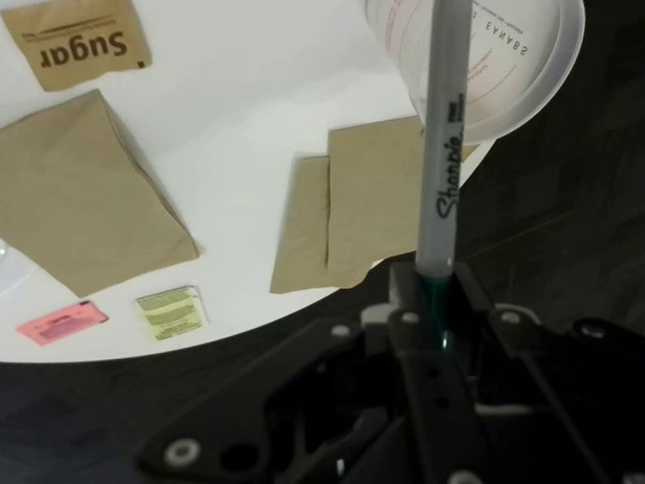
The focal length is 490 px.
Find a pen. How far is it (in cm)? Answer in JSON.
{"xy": [443, 168], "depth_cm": 14.7}
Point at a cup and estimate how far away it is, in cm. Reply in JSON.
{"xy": [522, 74], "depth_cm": 27.6}
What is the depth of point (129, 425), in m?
2.036
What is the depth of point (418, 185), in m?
0.451
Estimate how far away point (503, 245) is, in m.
2.153
